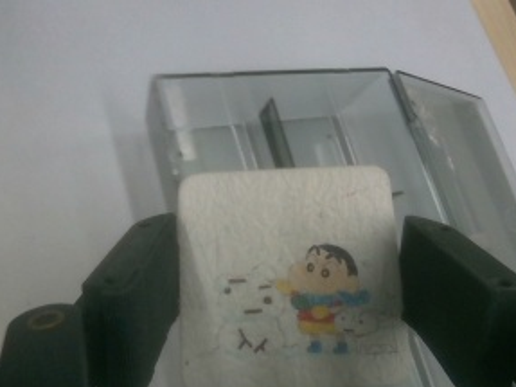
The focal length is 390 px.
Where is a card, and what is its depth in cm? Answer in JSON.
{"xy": [293, 328], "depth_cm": 8.9}
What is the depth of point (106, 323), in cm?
6.4
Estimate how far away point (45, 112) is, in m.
0.184
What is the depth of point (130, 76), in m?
0.204
